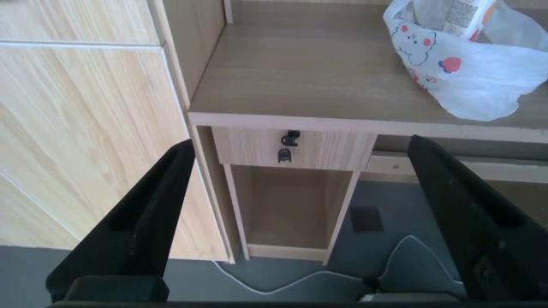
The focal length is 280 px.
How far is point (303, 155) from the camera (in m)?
0.536
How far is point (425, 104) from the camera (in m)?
0.471
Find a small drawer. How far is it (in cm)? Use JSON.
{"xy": [328, 150], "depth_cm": 52.1}
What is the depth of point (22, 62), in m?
0.412
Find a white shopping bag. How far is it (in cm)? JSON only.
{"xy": [476, 75], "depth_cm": 40.8}
